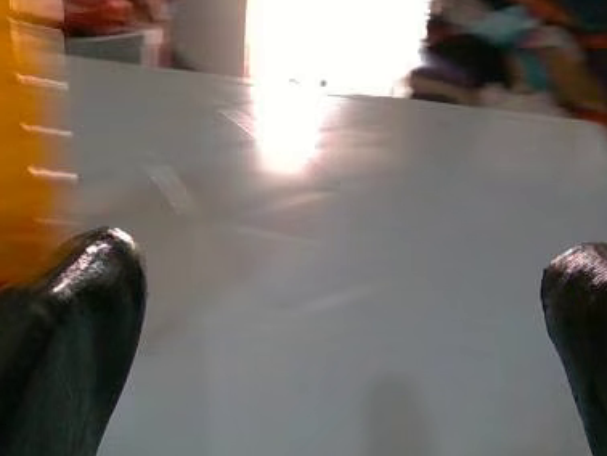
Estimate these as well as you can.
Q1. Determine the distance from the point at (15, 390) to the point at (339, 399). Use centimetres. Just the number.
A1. 22.2

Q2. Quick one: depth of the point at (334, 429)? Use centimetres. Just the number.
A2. 25.7

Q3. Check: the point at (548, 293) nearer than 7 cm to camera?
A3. no

